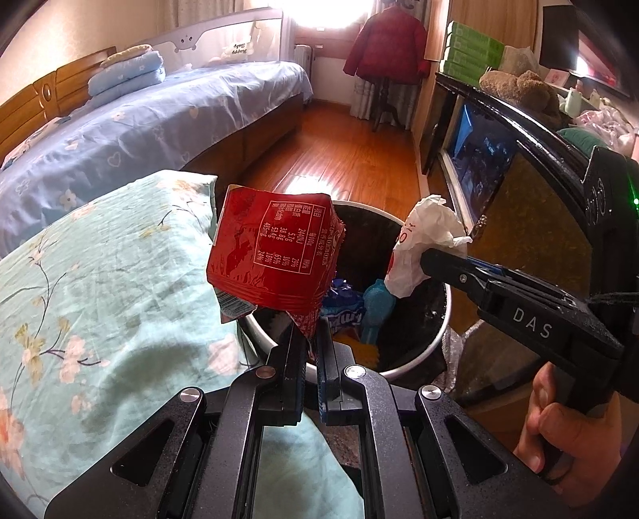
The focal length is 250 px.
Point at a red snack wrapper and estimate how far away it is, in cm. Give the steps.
Location: (276, 256)
Endpoints: (260, 307), (291, 194)
Apparent size = √((291 - 260)² + (307 - 194)²) = 117 px
True size ≈ 4.4 cm
Distance = focal length × true size / apparent size = 250 × 4.4 / 117 = 9.4 cm
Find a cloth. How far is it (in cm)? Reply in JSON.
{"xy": [100, 280], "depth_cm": 16.7}
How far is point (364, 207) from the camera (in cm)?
28.0
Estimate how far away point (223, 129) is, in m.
0.76
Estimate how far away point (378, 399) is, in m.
0.06
